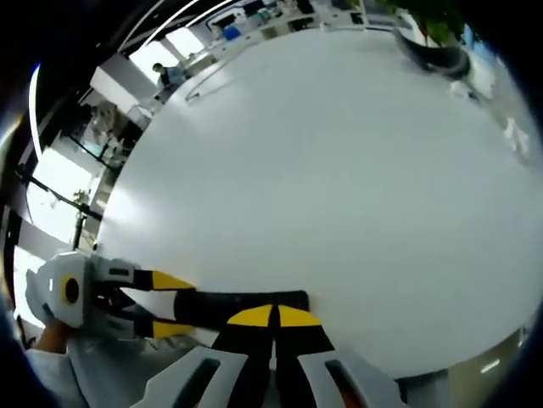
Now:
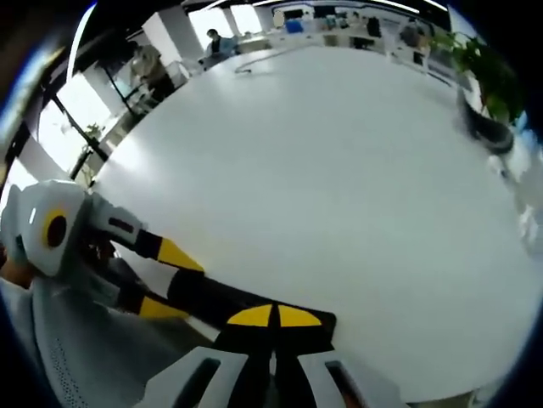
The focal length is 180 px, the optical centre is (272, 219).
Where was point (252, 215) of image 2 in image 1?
[221, 226]
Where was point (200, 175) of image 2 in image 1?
[176, 205]
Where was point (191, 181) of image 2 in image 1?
[170, 213]
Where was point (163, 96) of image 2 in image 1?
[133, 141]
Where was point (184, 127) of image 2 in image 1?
[155, 166]
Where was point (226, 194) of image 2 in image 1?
[198, 215]
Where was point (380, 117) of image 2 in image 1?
[322, 90]
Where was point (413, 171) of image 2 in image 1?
[366, 128]
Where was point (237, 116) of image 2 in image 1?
[195, 141]
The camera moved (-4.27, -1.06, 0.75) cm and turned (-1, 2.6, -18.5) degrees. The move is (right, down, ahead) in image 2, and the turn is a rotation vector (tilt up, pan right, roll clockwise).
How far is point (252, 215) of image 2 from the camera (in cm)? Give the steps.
Match in image 1: (221, 226)
Lens distortion: small
Corrected for the turn = (221, 226) rotated by (1, -2.6, 18.5) degrees = (213, 205)
Shift in x = 213 − 252 = -39 px
Pixels from centre = 213 − 272 = -59 px
Depth = (focal length × move right − pixels from centre × move ahead) / shift = (180 × (-4.27) − (-59) × 0.75) / (-39) = (-768.6 − (-44.25)) / (-39) = -724.35 / (-39) = 18.6 cm
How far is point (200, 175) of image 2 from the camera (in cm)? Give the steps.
Match in image 1: (176, 205)
Lens distortion: too large to triangulate
Depth by eye ≈ 23.1 cm
